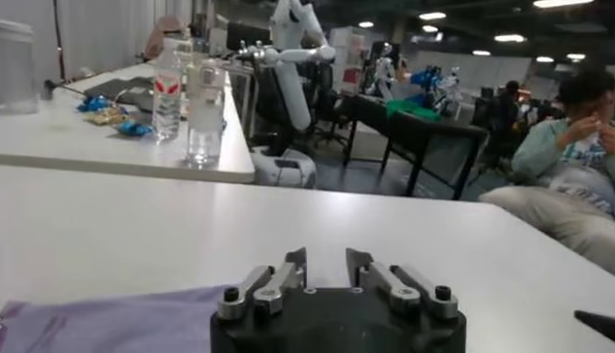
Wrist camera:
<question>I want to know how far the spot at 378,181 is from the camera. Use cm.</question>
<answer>About 322.3 centimeters</answer>
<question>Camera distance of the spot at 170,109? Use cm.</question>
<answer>About 74.5 centimeters</answer>
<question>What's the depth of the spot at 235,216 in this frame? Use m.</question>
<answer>About 0.488 meters</answer>
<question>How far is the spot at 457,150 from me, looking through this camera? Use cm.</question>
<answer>About 261.3 centimeters</answer>
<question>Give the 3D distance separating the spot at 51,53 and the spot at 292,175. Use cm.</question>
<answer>About 197.0 centimeters</answer>
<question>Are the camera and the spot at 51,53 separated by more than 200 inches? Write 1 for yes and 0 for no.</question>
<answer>0</answer>
